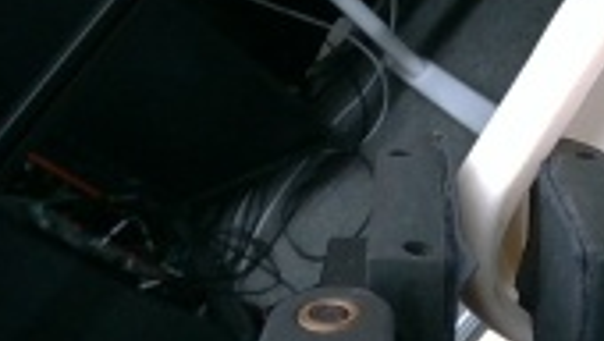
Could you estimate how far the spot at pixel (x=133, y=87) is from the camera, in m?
1.64 m.
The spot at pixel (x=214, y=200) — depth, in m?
1.93 m.
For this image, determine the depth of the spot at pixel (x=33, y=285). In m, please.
1.38 m.
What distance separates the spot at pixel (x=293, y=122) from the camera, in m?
1.76 m.
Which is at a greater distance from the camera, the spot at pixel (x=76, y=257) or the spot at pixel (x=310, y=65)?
The spot at pixel (x=310, y=65).
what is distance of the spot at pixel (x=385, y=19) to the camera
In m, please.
1.75 m.
